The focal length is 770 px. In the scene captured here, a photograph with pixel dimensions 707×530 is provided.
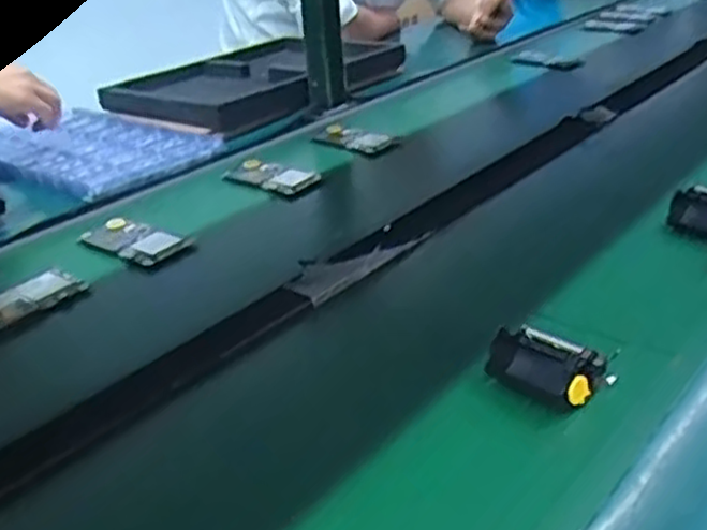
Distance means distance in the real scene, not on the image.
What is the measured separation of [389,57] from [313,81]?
247 mm

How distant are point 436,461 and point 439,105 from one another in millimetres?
1110

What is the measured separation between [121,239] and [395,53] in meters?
0.719

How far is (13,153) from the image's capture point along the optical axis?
104.2cm

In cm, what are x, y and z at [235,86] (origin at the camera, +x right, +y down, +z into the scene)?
(-19.4, -29.4, 127.0)

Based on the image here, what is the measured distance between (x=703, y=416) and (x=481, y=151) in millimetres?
1105

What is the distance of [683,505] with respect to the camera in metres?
0.439

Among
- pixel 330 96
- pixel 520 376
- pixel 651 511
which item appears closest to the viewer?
pixel 651 511

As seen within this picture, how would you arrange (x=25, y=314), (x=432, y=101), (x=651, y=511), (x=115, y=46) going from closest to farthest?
(x=651, y=511) → (x=25, y=314) → (x=432, y=101) → (x=115, y=46)

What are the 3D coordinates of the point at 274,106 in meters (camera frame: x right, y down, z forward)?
(-0.119, -0.237, 1.156)

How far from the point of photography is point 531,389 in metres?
0.546

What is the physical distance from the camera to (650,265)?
72.2cm

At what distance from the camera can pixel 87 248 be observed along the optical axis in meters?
0.793

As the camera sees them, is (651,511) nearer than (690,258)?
Yes

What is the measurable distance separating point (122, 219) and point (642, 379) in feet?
1.865

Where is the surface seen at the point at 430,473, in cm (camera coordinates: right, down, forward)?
(5.0, 13.4, 49.7)

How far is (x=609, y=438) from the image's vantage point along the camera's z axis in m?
0.505

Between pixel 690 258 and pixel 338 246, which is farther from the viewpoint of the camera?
pixel 338 246

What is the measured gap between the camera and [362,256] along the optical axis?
0.733 metres

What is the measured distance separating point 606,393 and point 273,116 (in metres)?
0.760

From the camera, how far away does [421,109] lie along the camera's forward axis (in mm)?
1522

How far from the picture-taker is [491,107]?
150.4 cm

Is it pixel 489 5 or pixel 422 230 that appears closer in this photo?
pixel 422 230
